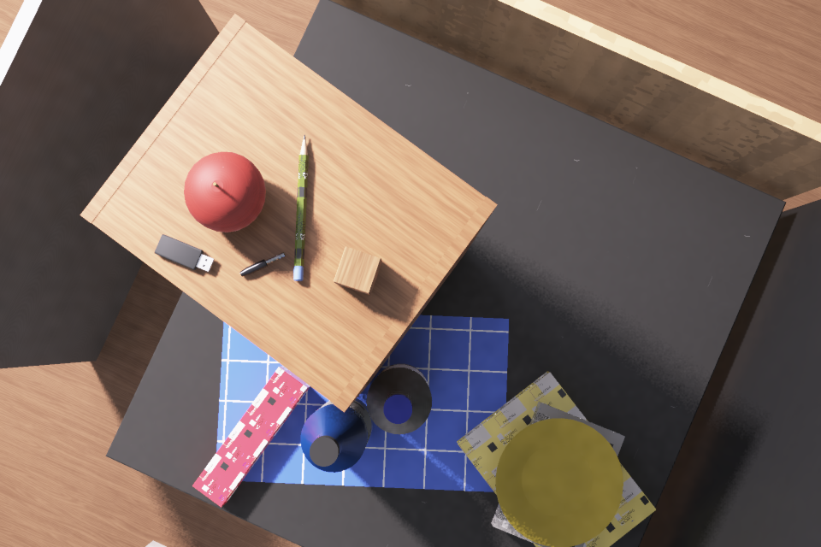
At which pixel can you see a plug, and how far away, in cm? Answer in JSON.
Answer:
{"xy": [260, 265], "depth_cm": 79.2}

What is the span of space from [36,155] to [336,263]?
0.718 meters

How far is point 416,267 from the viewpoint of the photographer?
79.9cm

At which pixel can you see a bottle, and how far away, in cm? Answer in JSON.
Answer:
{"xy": [398, 399], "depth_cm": 94.7}

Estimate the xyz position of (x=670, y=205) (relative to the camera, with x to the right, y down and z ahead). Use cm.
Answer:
(35.8, -9.4, 126.4)

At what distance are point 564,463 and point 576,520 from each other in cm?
7.4

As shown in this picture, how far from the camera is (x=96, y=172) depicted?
5.060 ft

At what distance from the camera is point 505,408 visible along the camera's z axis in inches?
48.04

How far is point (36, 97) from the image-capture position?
4.076 feet

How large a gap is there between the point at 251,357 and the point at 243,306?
46.7 centimetres

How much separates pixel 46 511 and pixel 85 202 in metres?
0.780

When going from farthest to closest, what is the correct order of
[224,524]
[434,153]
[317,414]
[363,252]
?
[224,524] > [434,153] > [317,414] > [363,252]

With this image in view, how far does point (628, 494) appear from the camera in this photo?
3.978 feet

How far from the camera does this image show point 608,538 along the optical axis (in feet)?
3.965

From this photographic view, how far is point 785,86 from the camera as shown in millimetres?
2015

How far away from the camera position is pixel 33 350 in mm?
1618

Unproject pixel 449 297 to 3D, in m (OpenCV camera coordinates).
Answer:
(0.053, 0.033, 1.255)

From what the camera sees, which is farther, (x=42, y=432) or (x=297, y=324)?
(x=42, y=432)
